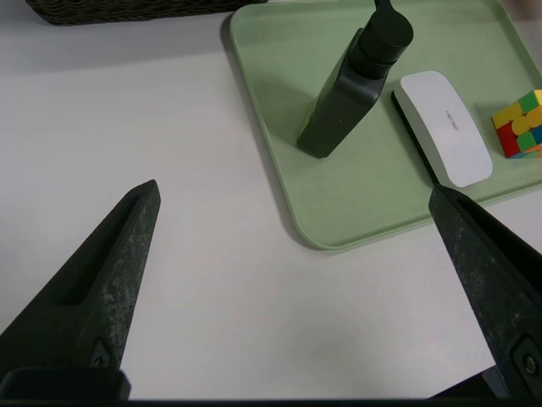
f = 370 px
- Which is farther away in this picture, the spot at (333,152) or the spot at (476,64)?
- The spot at (476,64)
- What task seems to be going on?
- The gripper seems to be picking up or placing items on a tray.
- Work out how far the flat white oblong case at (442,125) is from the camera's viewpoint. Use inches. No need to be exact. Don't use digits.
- Fourteen inches
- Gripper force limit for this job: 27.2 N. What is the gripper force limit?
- 27.2 N
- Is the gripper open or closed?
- The gripper is open.
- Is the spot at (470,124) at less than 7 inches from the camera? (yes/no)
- No
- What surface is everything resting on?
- A plain white tabletop.
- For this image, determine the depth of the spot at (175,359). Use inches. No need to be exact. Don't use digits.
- Eleven inches
